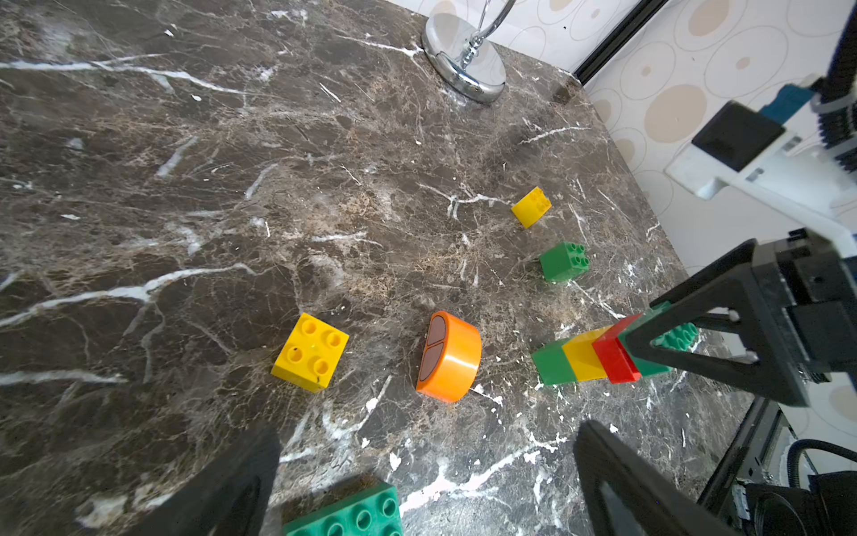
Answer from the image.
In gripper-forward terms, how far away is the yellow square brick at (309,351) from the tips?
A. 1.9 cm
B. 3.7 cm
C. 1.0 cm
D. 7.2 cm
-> D. 7.2 cm
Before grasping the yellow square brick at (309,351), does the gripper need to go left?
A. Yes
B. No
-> A. Yes
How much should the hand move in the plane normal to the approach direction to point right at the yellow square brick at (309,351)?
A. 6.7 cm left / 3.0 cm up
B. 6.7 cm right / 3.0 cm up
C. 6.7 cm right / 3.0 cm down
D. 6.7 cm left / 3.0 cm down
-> D. 6.7 cm left / 3.0 cm down
